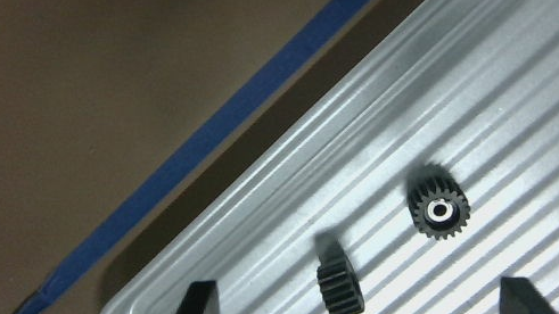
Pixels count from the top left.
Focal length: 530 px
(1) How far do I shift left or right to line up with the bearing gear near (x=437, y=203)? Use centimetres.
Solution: right by 3.3
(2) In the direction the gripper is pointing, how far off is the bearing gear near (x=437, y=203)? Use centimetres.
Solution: 3.9
